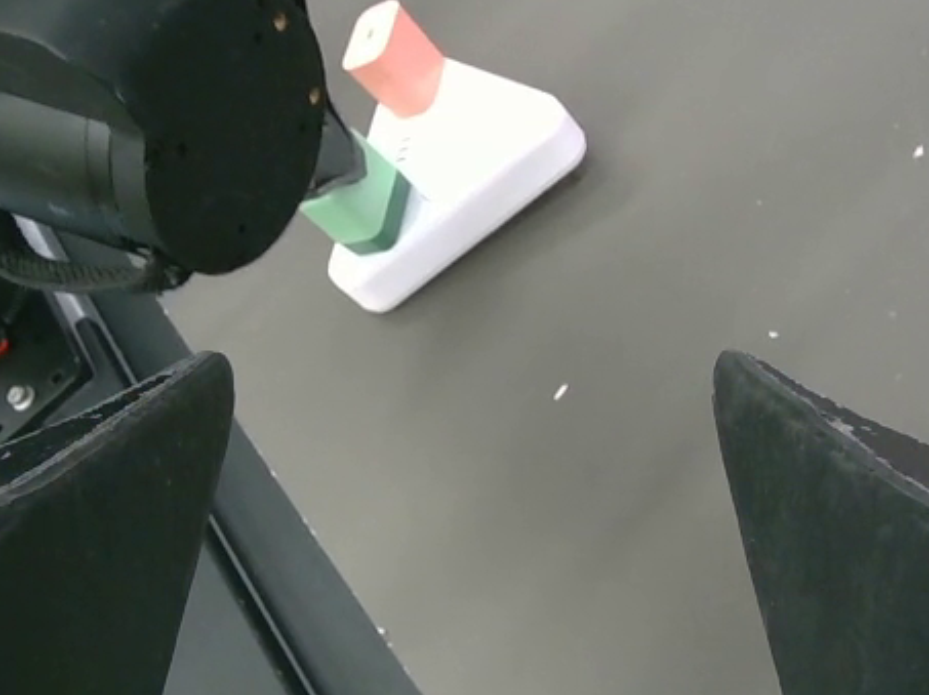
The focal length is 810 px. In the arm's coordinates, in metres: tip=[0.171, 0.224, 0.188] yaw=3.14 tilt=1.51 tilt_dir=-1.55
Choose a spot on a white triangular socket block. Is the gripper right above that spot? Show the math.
White triangular socket block: at (495, 144)
Where the gripper would land: (642, 595)
Error right in the picture ≈ -0.036 m
Error up in the picture ≈ 0.188 m
Picture right, in the arm's axes = (cos(yaw), sin(yaw)) = (cos(3.14), sin(3.14)) = (-1.000, 0.002)
Picture up, in the arm's axes = (-sin(yaw), cos(yaw)) = (-0.002, -1.000)
Move = error right × picture right + error up × picture up = -0.036 × (-1.000, 0.002) + 0.188 × (-0.002, -1.000) = (0.036, -0.188) m
Target = tip + move = (0.171, 0.224) + (0.036, -0.188) = (0.207, 0.036) m
Length of the move = √(0.036² + (-0.188)²) = 0.191 m
Lined up (within 0.02 m)? 0.191 ≥ 0.02, so no
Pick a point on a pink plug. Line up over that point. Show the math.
Pink plug: at (394, 58)
Where the gripper would land: (642, 595)
Error right in the picture ≈ -0.078 m
Error up in the picture ≈ 0.235 m
Picture right, in the arm's axes = (cos(yaw), sin(yaw)) = (cos(3.14), sin(3.14)) = (-1.000, 0.002)
Picture up, in the arm's axes = (-sin(yaw), cos(yaw)) = (-0.002, -1.000)
Move = error right × picture right + error up × picture up = -0.078 × (-1.000, 0.002) + 0.235 × (-0.002, -1.000) = (0.078, -0.235) m
Target = tip + move = (0.171, 0.224) + (0.078, -0.235) = (0.249, -0.011) m
Length of the move = √(0.078² + (-0.235)²) = 0.248 m
Lined up already (within 0.02 m)? 0.248 ≥ 0.02, so no
